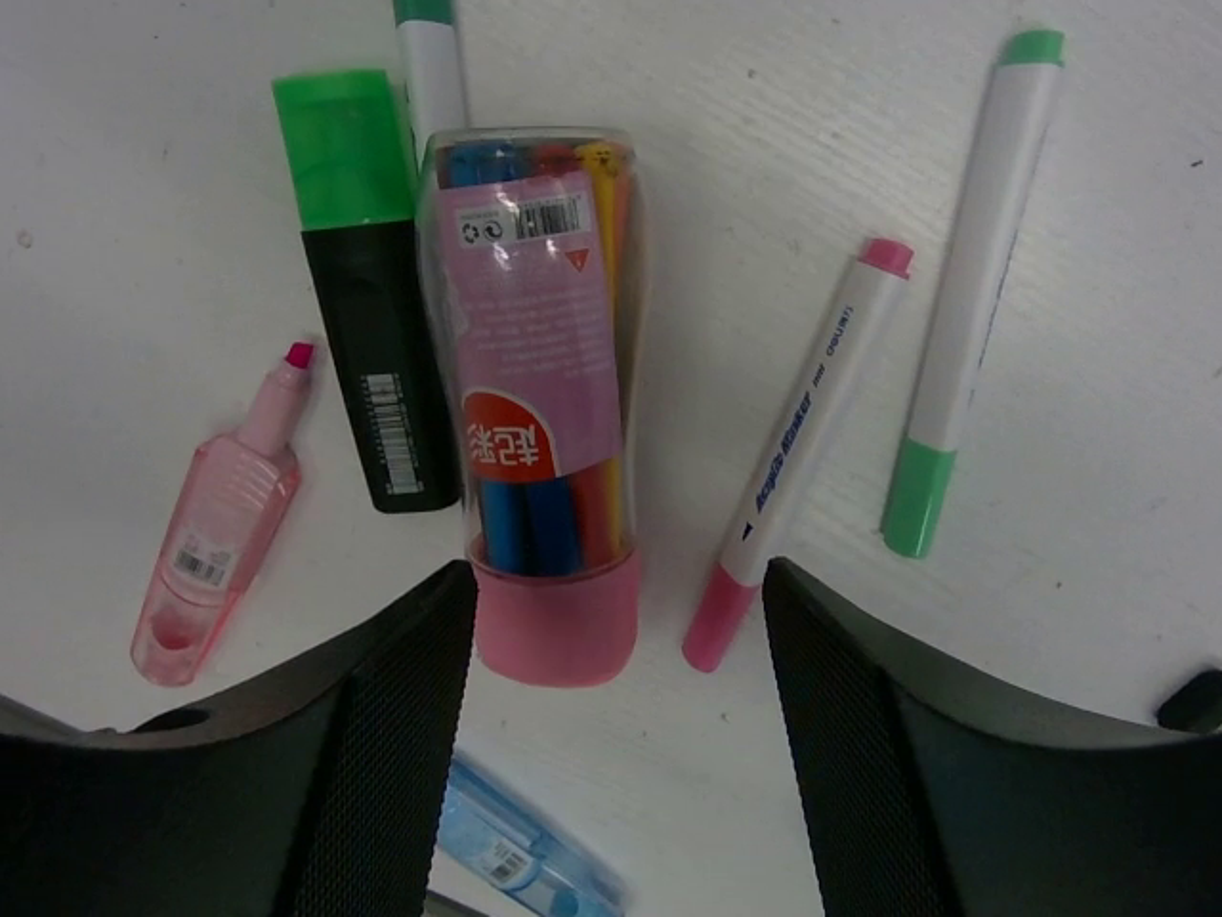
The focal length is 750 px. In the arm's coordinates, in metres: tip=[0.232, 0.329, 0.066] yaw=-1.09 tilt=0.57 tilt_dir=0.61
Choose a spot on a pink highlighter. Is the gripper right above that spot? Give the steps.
Pink highlighter: at (243, 476)
Going straight down, the gripper lands at: (629, 515)
Offset right in the picture ≈ -0.104 m
Offset up in the picture ≈ 0.001 m
Picture right, in the arm's axes = (cos(yaw), sin(yaw)) = (cos(-1.09), sin(-1.09)) = (0.462, -0.887)
Picture up, in the arm's axes = (-sin(yaw), cos(yaw)) = (0.887, 0.462)
Move = offset right × picture right + offset up × picture up = -0.104 × (0.462, -0.887) + 0.001 × (0.887, 0.462) = (-0.047, 0.093) m
Target = tip + move = (0.232, 0.329) + (-0.047, 0.093) = (0.185, 0.422) m
Length of the move = √((-0.047)² + 0.093²) = 0.104 m
Lined up (within 0.02 m)? 0.104 ≥ 0.02, so no
